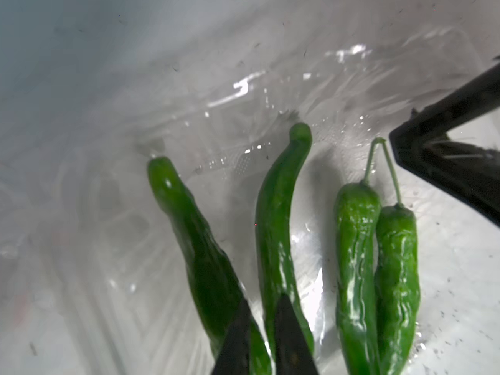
How far should the hand move laterally to line up with the pepper at column 215, row 305?
1.7 cm left
